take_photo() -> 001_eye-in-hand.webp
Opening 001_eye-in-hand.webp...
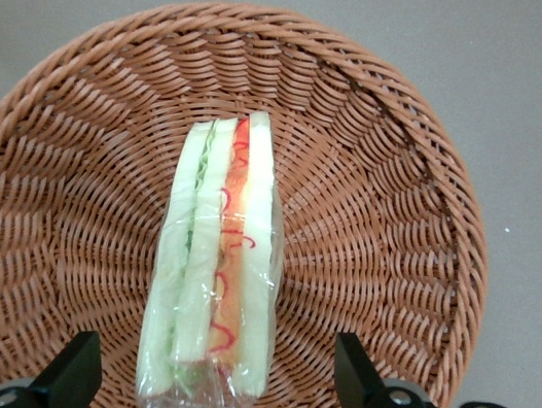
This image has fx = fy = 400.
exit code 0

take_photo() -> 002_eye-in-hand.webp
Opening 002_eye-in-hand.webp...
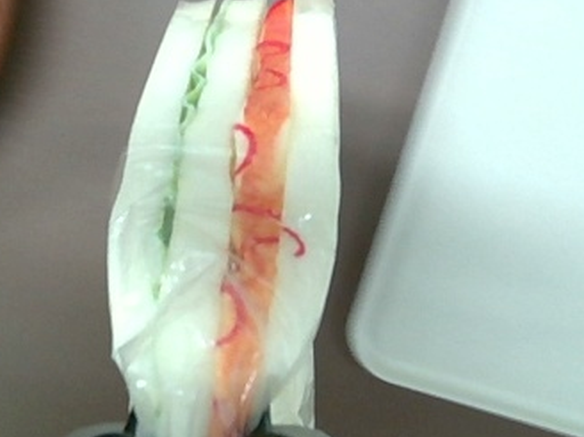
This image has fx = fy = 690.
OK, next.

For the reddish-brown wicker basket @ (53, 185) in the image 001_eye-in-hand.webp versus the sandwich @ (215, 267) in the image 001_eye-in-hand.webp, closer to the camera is the sandwich.
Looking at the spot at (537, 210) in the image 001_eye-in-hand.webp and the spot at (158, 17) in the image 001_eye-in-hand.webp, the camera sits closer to the spot at (158, 17) in the image 001_eye-in-hand.webp.
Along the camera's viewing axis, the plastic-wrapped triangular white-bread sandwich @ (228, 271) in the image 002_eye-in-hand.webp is 134 mm out.
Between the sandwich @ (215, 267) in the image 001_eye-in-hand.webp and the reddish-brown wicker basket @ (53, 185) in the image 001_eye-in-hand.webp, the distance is 143 mm.
